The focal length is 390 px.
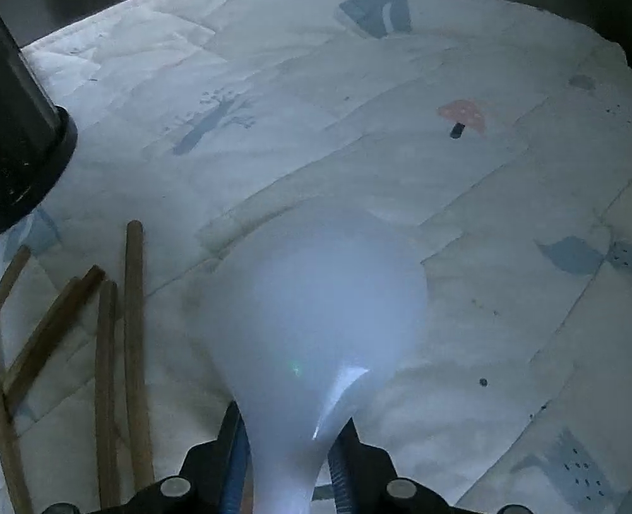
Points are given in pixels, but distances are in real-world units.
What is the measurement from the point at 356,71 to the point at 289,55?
49 millimetres

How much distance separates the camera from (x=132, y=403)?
0.401 ft

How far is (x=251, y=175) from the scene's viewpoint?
179 millimetres

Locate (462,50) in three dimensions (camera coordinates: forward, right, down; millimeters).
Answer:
(219, 98, -140)

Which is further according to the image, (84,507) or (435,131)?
(435,131)

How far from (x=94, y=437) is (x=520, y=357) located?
6.50 inches

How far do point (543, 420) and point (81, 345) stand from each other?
186mm

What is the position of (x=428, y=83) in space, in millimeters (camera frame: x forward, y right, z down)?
(206, 67, -104)

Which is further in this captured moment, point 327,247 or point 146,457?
point 327,247

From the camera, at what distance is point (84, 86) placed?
0.813ft

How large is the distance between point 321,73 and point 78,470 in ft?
0.786

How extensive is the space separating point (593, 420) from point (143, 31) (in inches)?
13.79

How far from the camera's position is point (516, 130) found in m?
0.186

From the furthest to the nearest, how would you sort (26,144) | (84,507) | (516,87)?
(516,87) > (26,144) > (84,507)

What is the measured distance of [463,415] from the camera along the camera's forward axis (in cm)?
11.7

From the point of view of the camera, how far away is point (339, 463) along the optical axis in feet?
0.287

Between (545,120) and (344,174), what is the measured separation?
0.427 feet

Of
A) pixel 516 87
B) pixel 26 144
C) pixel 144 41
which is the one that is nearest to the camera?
pixel 26 144

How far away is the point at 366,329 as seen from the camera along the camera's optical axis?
132mm

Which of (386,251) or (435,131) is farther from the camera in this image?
(435,131)

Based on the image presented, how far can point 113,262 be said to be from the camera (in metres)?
0.159

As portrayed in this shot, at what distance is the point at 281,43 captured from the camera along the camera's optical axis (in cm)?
23.3

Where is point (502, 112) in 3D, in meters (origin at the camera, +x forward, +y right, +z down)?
(0.193, 0.107, -0.086)
